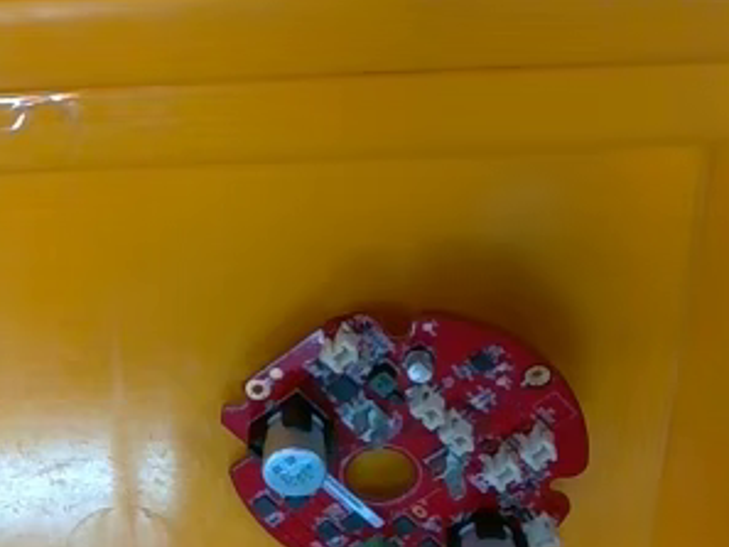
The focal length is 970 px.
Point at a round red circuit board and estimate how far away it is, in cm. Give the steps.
Location: (465, 418)
Opposite edges: (251, 450), (587, 450)
Size in pixels = 587 − 251 = 336 px
Physical size ≈ 8.6 cm
Distance = focal length × physical size / size in pixels = 970 × 8.6 / 336 = 24.8 cm
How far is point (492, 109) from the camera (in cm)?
16.1
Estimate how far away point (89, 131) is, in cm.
16.0
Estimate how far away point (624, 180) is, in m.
0.235
